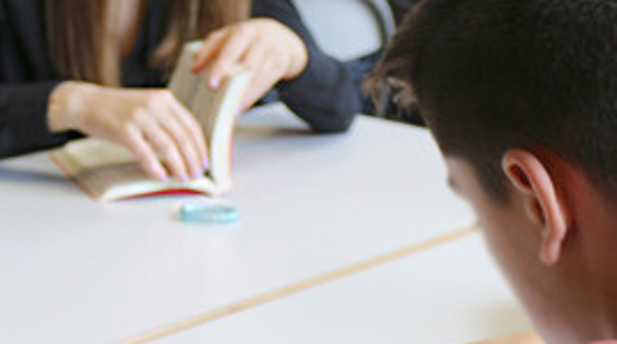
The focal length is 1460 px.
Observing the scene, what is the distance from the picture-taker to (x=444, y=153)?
3.21ft

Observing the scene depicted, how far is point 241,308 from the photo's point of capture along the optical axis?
4.99 feet

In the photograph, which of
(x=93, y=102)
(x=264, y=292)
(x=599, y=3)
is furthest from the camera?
(x=93, y=102)

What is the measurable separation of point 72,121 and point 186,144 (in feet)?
0.59

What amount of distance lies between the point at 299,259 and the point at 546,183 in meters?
0.80

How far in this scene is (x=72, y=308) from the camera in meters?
1.49

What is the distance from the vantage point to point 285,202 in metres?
1.87

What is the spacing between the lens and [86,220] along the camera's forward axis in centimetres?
176

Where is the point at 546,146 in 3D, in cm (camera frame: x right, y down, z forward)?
(14, -2, 88)

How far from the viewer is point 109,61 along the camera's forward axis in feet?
7.02

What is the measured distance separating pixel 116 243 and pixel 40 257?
0.10 metres

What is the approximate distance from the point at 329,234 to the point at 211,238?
15 cm

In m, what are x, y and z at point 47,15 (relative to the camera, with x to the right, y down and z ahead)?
(-0.39, -0.23, 2.15)

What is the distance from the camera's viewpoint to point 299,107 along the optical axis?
2.13m

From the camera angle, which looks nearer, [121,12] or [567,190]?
[567,190]

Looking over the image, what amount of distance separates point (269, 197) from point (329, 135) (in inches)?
12.9

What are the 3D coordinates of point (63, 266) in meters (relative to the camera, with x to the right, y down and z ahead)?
(-0.27, 0.11, 1.61)

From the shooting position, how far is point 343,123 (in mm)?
2167

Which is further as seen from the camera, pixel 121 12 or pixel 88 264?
pixel 121 12

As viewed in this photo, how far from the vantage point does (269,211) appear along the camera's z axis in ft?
5.99

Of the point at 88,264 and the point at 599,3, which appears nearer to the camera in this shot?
the point at 599,3

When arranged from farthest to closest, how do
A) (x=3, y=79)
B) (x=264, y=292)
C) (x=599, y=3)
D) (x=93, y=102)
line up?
1. (x=3, y=79)
2. (x=93, y=102)
3. (x=264, y=292)
4. (x=599, y=3)

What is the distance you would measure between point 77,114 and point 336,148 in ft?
1.36
